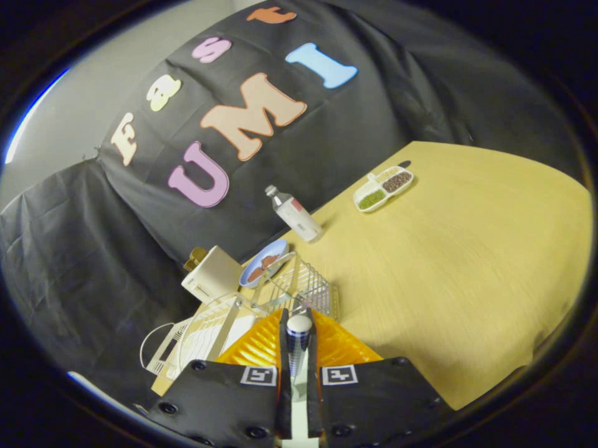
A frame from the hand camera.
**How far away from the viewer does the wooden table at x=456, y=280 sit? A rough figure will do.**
Roughly 161 mm.

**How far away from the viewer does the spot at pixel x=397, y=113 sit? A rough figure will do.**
Roughly 582 mm.

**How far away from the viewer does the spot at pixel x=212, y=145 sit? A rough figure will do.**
Roughly 773 mm.

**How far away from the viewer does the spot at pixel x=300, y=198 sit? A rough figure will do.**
Roughly 855 mm.

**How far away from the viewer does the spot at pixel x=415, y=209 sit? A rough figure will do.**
Roughly 326 mm.

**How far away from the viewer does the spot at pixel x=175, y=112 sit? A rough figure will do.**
Roughly 692 mm.

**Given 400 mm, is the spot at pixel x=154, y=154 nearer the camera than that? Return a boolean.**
false

